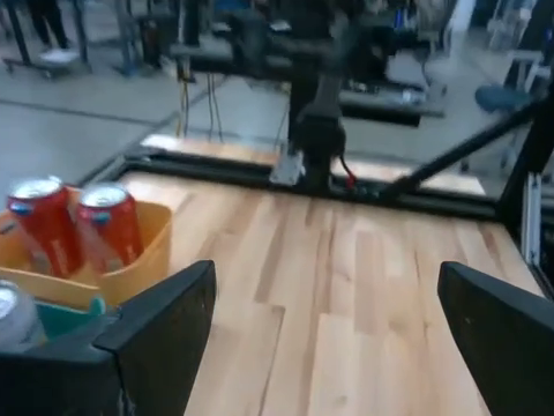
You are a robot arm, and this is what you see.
Q: Estimate how far from the lens the spot at (x=218, y=292) is. Round it.
A: 49 centimeters
Q: If you stretched a string from the spot at (x=218, y=292) straight to the spot at (x=40, y=64), how long would it be? Round it.
A: 473 centimeters
Q: Looking at this photo, is the spot at (x=40, y=64) farther from the camera than the spot at (x=480, y=98)?
A: Yes
Q: Find out if the red cans near (x=49, y=231) is farther than 20 centimeters from the camera
A: Yes
Q: What's the range from the camera to the spot at (x=209, y=210)? Round it.
A: 65 centimeters
Q: Camera distance of the spot at (x=350, y=273)? Round it.
A: 54 centimeters
Q: How far back from the lens is the spot at (x=144, y=161)? Round it.
A: 76 centimeters
